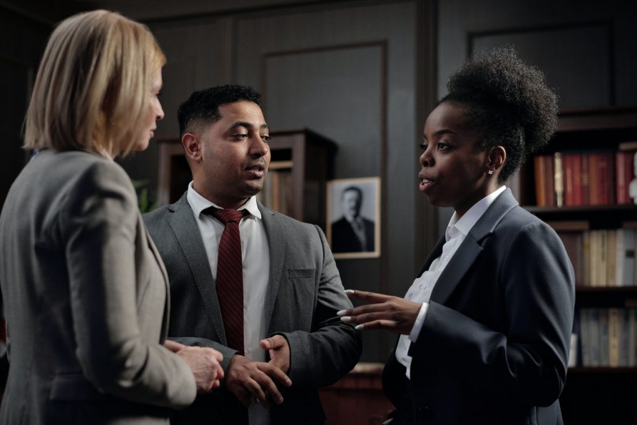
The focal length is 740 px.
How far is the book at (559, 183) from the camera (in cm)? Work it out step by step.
Endpoints: (558, 152), (559, 207)
True size ≈ 28.3 cm
Size in the image = √((559 − 558)² + (207 − 152)²) = 55 px
Depth = focal length × true size / size in the image = 740 × 28.3 / 55 = 380.8 cm
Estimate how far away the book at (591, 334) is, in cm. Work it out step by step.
Endpoints: (590, 308), (591, 366)
True size ≈ 28.4 cm
Size in the image = √((591 − 590)² + (366 − 308)²) = 58 px
Depth = focal length × true size / size in the image = 740 × 28.4 / 58 = 362.3 cm
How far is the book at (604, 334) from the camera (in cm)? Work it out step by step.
Endpoints: (603, 309), (603, 366)
True size ≈ 28.2 cm
Size in the image = 366 − 309 = 57 px
Depth = focal length × true size / size in the image = 740 × 28.2 / 57 = 366.1 cm
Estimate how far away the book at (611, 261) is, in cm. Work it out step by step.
Endpoints: (611, 229), (610, 285)
True size ≈ 27.7 cm
Size in the image = √((611 − 610)² + (285 − 229)²) = 56 px
Depth = focal length × true size / size in the image = 740 × 27.7 / 56 = 366.0 cm
